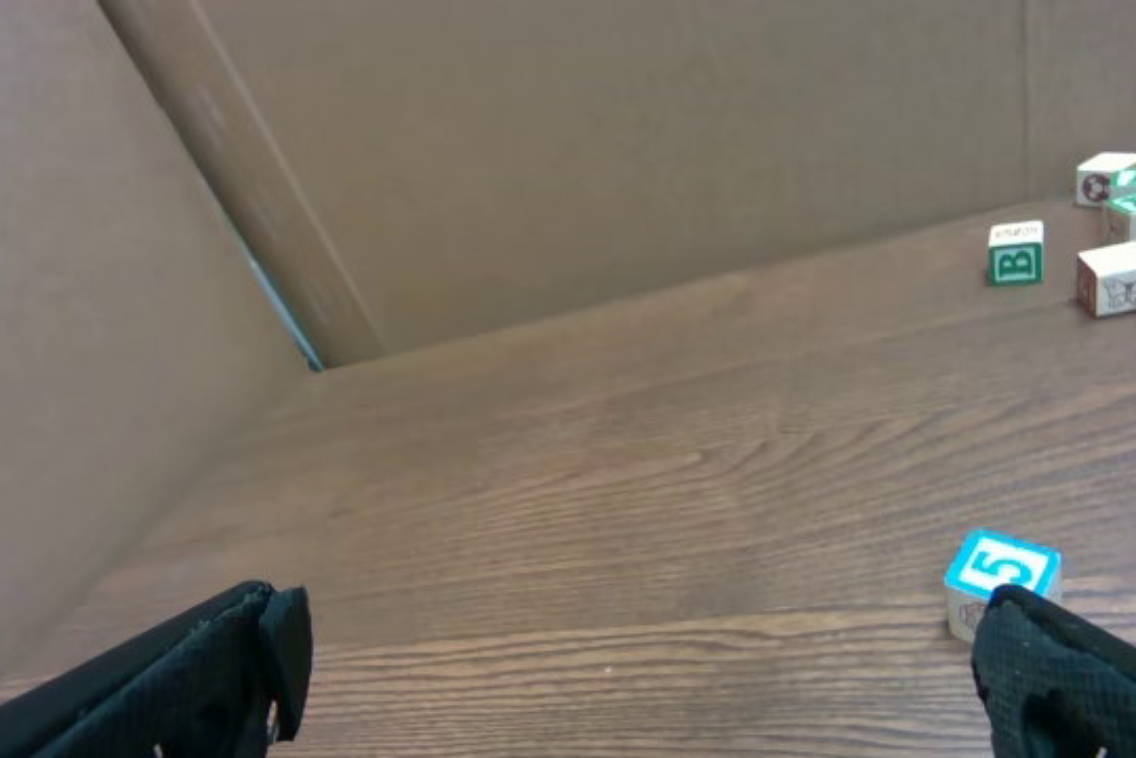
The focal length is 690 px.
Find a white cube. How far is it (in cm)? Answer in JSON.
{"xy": [1120, 266], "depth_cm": 37.2}
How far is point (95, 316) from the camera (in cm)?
57.9
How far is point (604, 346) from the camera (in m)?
0.574
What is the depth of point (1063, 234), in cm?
48.1
